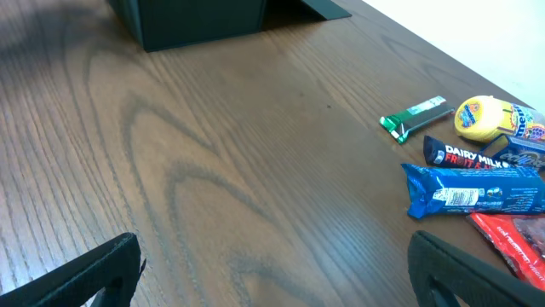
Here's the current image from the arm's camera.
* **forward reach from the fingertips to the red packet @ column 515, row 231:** 12.9 centimeters
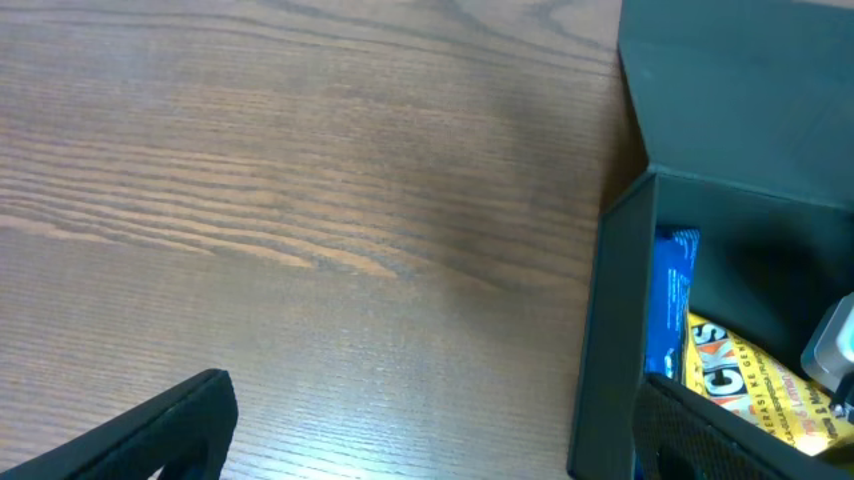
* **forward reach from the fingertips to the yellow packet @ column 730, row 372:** 11.6 centimeters
